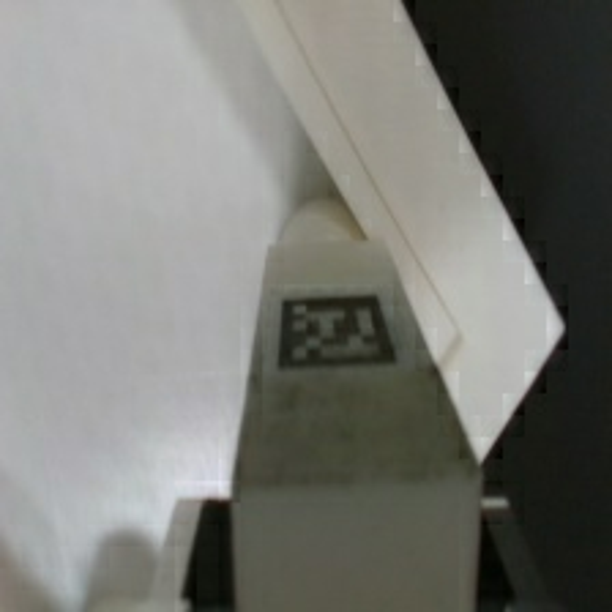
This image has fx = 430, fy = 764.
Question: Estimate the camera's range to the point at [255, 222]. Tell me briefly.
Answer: Somewhere near 0.137 meters.

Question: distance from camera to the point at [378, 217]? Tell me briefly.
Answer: Around 0.112 meters.

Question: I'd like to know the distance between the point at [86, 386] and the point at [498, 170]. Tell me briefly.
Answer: It comes to 0.141 meters.

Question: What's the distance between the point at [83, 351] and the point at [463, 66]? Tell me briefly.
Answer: I'd say 0.132 meters.

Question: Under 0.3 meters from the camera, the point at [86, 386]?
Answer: yes

